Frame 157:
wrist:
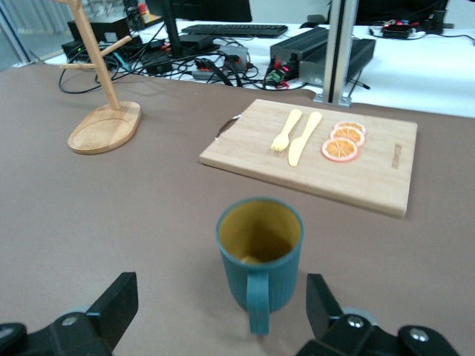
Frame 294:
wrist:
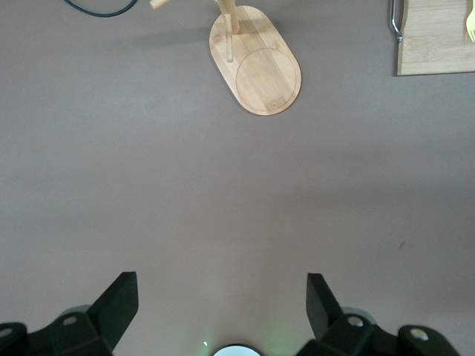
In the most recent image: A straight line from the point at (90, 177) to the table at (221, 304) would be 42.1 centimeters long.
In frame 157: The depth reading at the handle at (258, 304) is 23.4 centimeters.
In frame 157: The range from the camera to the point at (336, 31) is 53.9 centimeters.
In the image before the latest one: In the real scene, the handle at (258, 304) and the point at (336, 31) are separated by 51.7 centimeters, point to point.
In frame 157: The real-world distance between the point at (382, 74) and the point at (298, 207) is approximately 56.6 centimeters.
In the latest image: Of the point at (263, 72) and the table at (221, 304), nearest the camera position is the point at (263, 72).
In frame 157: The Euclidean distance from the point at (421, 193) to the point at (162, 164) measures 42.0 centimeters.
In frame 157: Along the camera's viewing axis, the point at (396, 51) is 89.4 centimeters out.
